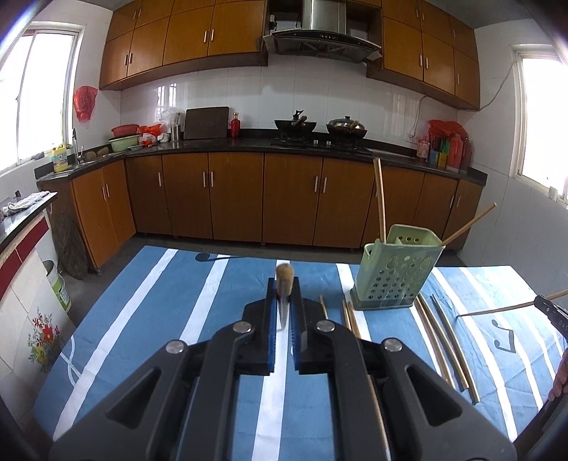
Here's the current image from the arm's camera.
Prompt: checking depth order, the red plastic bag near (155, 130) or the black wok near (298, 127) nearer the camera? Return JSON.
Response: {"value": "black wok"}

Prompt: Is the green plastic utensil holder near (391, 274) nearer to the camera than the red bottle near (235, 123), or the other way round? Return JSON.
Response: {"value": "green plastic utensil holder"}

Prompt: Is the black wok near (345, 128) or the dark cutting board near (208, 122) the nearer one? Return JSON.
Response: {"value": "black wok"}

